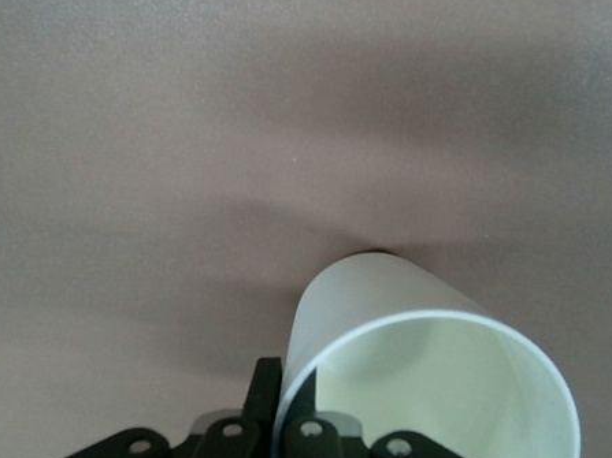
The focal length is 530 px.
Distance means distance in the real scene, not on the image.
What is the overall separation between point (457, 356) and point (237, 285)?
8.8 cm

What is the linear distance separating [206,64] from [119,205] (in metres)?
0.063

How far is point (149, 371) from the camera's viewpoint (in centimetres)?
22.6

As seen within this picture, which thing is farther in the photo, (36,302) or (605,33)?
(36,302)

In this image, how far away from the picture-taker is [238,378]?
8.85 inches

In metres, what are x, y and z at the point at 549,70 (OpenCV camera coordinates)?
(0.082, -0.054, 0.175)

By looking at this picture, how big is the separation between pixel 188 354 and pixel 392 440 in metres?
0.128

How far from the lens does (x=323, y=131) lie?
7.36 inches

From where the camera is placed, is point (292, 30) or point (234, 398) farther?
point (234, 398)

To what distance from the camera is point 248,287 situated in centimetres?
21.0

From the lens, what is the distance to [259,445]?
0.397 ft

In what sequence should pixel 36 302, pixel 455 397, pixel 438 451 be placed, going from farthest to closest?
pixel 36 302, pixel 455 397, pixel 438 451

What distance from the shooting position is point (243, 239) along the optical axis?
20.3 centimetres

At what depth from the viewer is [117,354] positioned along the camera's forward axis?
0.224m

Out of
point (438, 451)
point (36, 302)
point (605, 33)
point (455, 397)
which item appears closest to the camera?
point (438, 451)

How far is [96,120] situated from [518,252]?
162 mm

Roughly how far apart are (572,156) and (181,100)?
140 mm

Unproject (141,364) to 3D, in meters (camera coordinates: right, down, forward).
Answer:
(-0.069, 0.057, 0.225)

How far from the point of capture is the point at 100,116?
0.622 ft

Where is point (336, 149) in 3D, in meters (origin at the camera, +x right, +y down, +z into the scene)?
(0.011, -0.028, 0.189)

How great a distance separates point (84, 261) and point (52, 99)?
63 mm

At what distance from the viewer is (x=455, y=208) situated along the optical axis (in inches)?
7.63

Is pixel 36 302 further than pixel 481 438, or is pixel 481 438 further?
pixel 36 302
